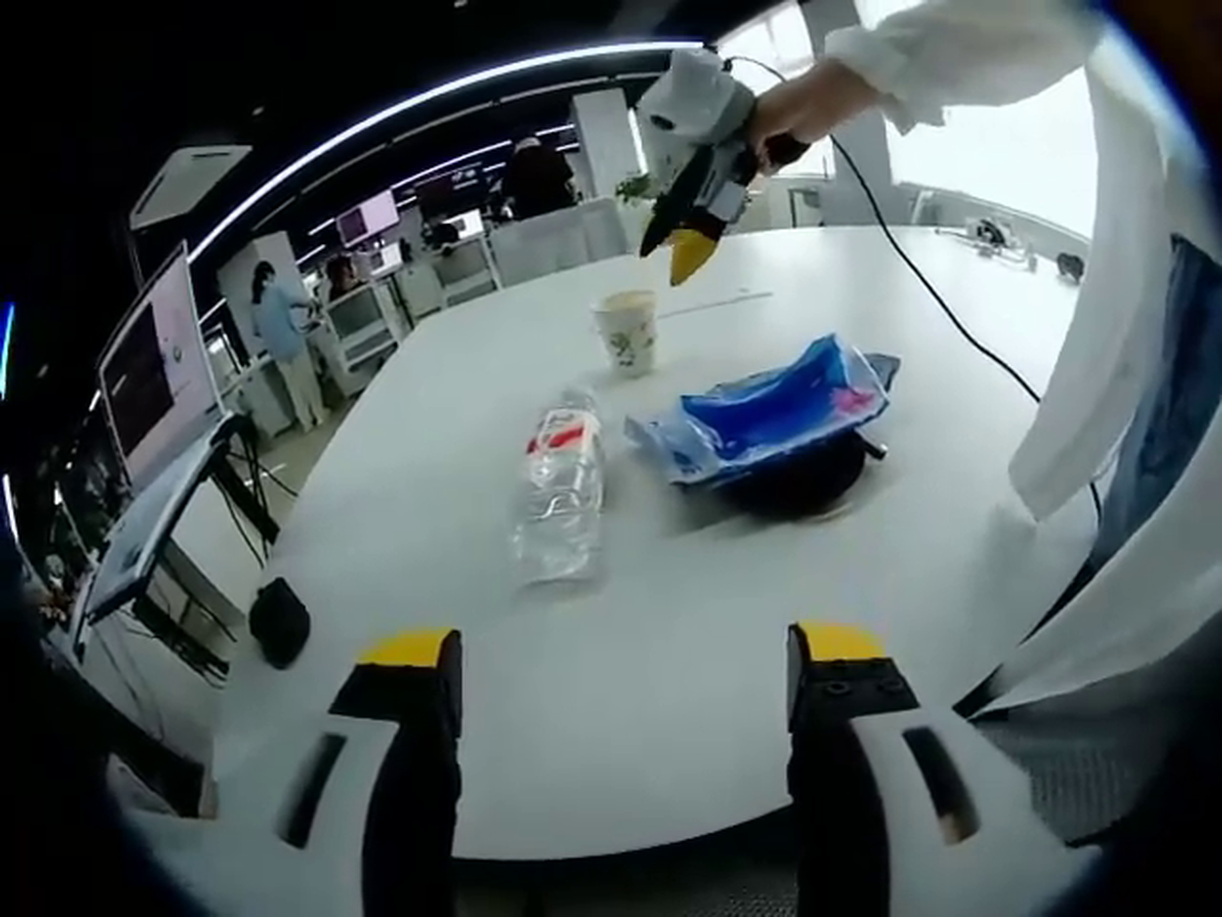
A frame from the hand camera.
Tapping the monitor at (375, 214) on its left edge sends it which way, toward the centre or away from the centre of the image? -> toward the centre
Imagine looking back at the camera from the far side of the scene. Would the monitor be on your right or left compared to the cup? -> right
Which has less clearance from the photo's top edge, the bottle at (558, 535) or the cup? -> the cup
Adding atmospheric haze in post, where far objects fade toward gray, which of the bottle at (558, 535) or the monitor would keep more of its original color? -> the bottle
In a depth visualization where nearer surfaces are drawn brighter, which would appear darker, the cup or the monitor? -> the monitor
